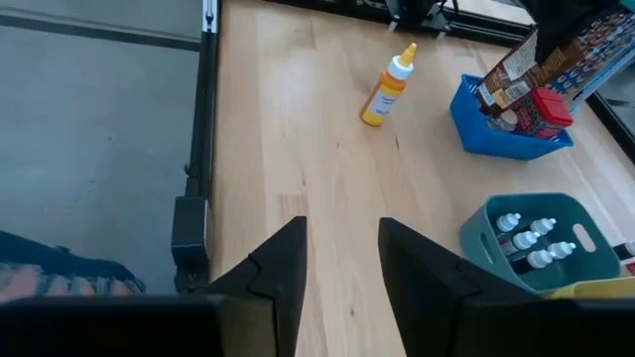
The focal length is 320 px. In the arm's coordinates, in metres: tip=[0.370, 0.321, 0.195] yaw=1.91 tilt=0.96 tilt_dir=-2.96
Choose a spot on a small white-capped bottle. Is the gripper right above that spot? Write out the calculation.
Small white-capped bottle: at (539, 258)
Where the gripper would land: (272, 327)
Gap right in the picture ≈ 0.282 m
Gap up in the picture ≈ 0.075 m
Picture right, in the arm's axes = (cos(yaw), sin(yaw)) = (cos(1.91), sin(1.91)) = (-0.333, 0.943)
Picture up, in the arm's axes = (-sin(yaw), cos(yaw)) = (-0.943, -0.333)
Move = gap right · picture right + gap up · picture up = 0.282 · (-0.333, 0.943) + 0.075 · (-0.943, -0.333) = (-0.165, 0.241) m
Goal = tip + move = (0.370, 0.321) + (-0.165, 0.241) = (0.205, 0.562) m
Distance to move = √((-0.165)² + 0.241²) = 0.292 m
Lined up (within 0.02 m)? 0.292 ≥ 0.02, so no
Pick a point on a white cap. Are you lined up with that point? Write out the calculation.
White cap: at (541, 226)
Where the gripper would land: (272, 327)
Gap right in the picture ≈ 0.304 m
Gap up in the picture ≈ 0.116 m
Picture right, in the arm's axes = (cos(yaw), sin(yaw)) = (cos(1.91), sin(1.91)) = (-0.333, 0.943)
Picture up, in the arm's axes = (-sin(yaw), cos(yaw)) = (-0.943, -0.333)
Move = gap right · picture right + gap up · picture up = 0.304 · (-0.333, 0.943) + 0.116 · (-0.943, -0.333) = (-0.211, 0.248) m
Goal = tip + move = (0.370, 0.321) + (-0.211, 0.248) = (0.159, 0.569) m
Distance to move = √((-0.211)² + 0.248²) = 0.326 m
Lined up (within 0.02 m)? 0.326 ≥ 0.02, so no
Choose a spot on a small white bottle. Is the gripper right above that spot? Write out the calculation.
Small white bottle: at (508, 221)
Where the gripper would land: (272, 327)
Gap right in the picture ≈ 0.255 m
Gap up in the picture ≈ 0.115 m
Picture right, in the arm's axes = (cos(yaw), sin(yaw)) = (cos(1.91), sin(1.91)) = (-0.333, 0.943)
Picture up, in the arm's axes = (-sin(yaw), cos(yaw)) = (-0.943, -0.333)
Move = gap right · picture right + gap up · picture up = 0.255 · (-0.333, 0.943) + 0.115 · (-0.943, -0.333) = (-0.193, 0.202) m
Goal = tip + move = (0.370, 0.321) + (-0.193, 0.202) = (0.177, 0.523) m
Distance to move = √((-0.193)² + 0.202²) = 0.279 m
Lined up (within 0.02 m)? 0.279 ≥ 0.02, so no
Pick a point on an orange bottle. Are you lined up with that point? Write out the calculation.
Orange bottle: at (391, 84)
Where the gripper would land: (272, 327)
Gap right in the picture ≈ 0.114 m
Gap up in the picture ≈ 0.262 m
Picture right, in the arm's axes = (cos(yaw), sin(yaw)) = (cos(1.91), sin(1.91)) = (-0.333, 0.943)
Picture up, in the arm's axes = (-sin(yaw), cos(yaw)) = (-0.943, -0.333)
Move = gap right · picture right + gap up · picture up = 0.114 · (-0.333, 0.943) + 0.262 · (-0.943, -0.333) = (-0.285, 0.020) m
Goal = tip + move = (0.370, 0.321) + (-0.285, 0.020) = (0.085, 0.341) m
Distance to move = √((-0.285)² + 0.020²) = 0.286 m
Lined up (within 0.02 m)? 0.286 ≥ 0.02, so no
